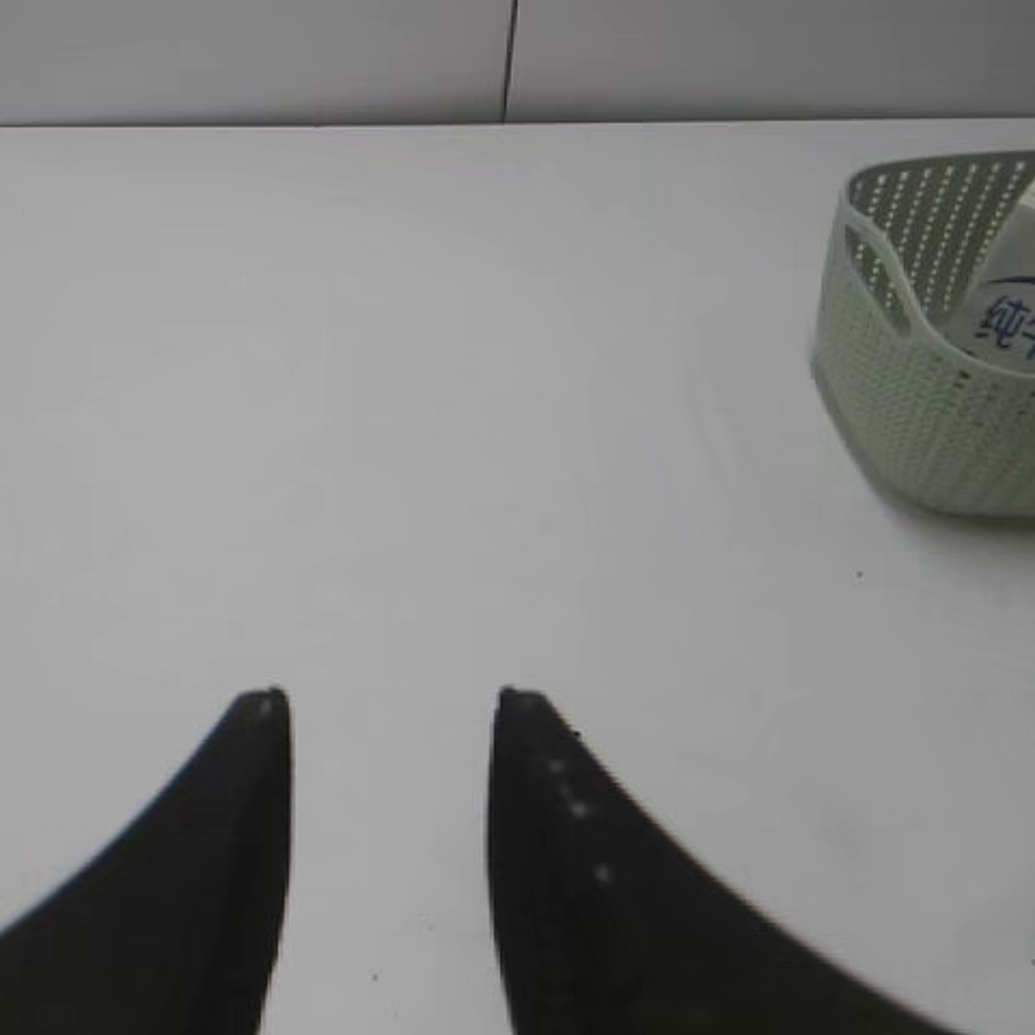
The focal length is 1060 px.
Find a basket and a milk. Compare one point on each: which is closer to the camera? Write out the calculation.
Basket: pixel (930, 367), depth ≈ 37.4 cm
Milk: pixel (1027, 294), depth ≈ 42.2 cm
Comparison: 37.4 < 42.2
Answer: basket
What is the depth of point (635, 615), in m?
0.394
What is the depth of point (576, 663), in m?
0.380
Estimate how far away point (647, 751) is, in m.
0.357
